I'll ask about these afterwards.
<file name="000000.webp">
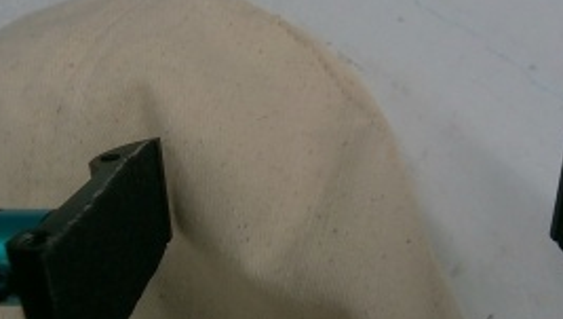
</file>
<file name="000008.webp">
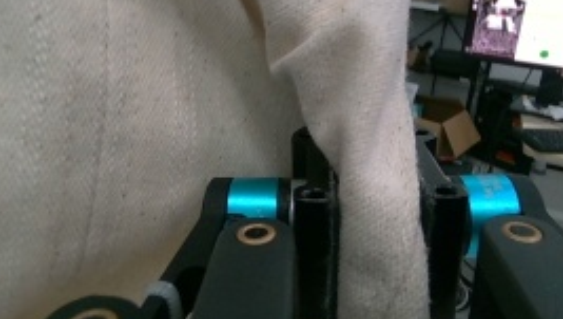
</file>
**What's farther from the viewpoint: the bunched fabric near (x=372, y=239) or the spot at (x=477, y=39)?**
The spot at (x=477, y=39)

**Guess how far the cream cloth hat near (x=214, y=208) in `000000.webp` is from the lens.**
About 11 cm

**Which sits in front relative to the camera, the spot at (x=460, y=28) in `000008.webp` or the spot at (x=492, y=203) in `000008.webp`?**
The spot at (x=492, y=203) in `000008.webp`

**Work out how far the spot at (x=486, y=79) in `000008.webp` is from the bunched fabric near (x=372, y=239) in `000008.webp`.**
About 292 cm

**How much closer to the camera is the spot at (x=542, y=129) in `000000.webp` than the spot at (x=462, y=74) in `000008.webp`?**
261 cm

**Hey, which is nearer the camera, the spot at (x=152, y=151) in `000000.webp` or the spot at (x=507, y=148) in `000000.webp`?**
The spot at (x=152, y=151) in `000000.webp`

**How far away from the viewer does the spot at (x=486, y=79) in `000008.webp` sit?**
About 268 cm

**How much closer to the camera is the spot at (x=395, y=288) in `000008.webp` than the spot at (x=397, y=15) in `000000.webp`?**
9 cm

